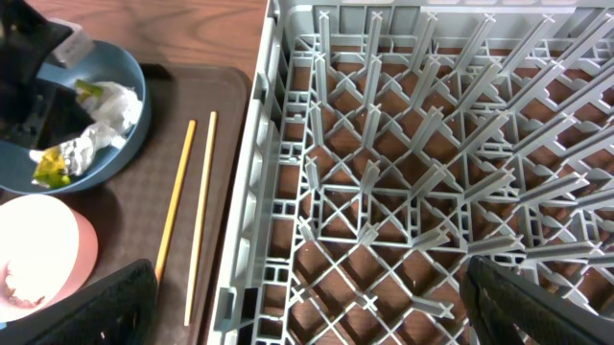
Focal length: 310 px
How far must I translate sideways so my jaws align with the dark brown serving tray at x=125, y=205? Left 20.9 centimeters.
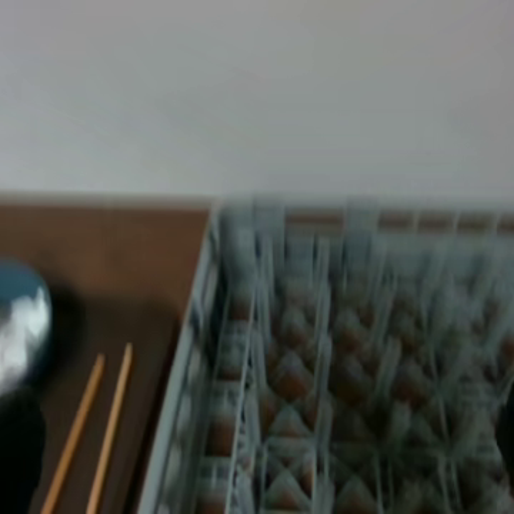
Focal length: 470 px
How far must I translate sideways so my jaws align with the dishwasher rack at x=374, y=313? Right 11.0 centimeters.
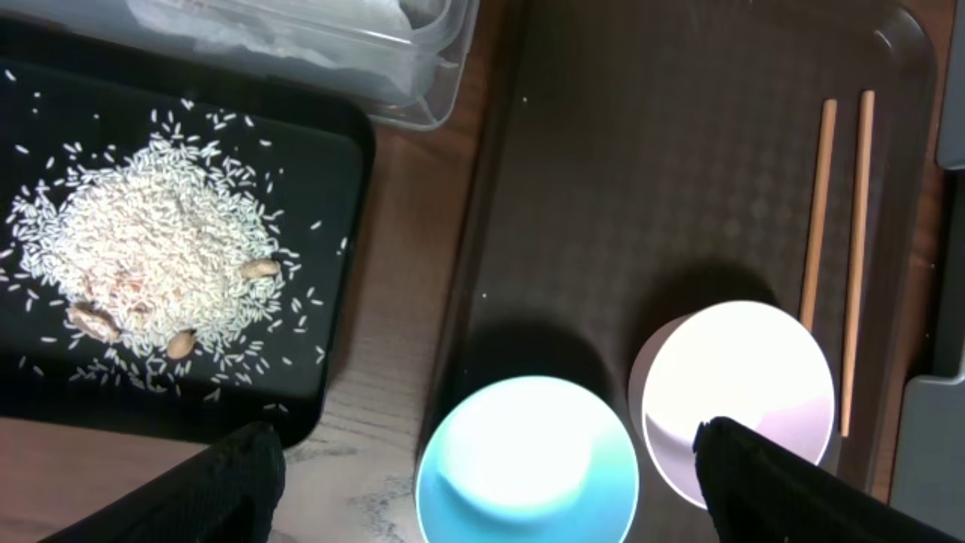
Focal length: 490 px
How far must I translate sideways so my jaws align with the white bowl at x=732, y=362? Right 15.9 centimeters.
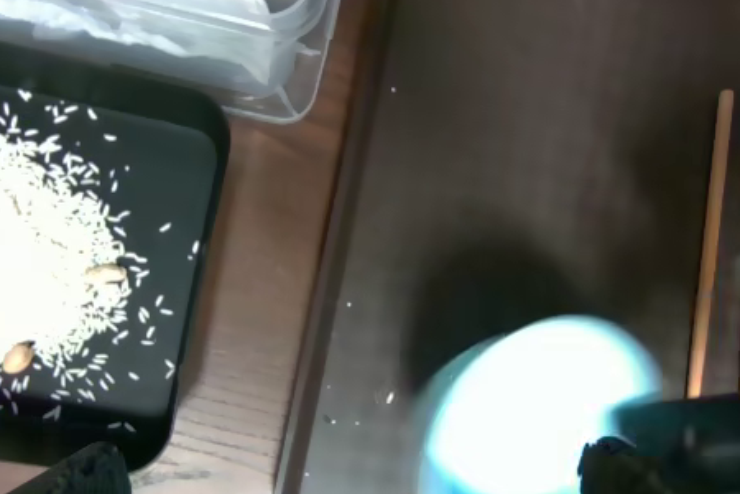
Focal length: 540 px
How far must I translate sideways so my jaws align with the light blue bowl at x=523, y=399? Right 8.7 centimeters.
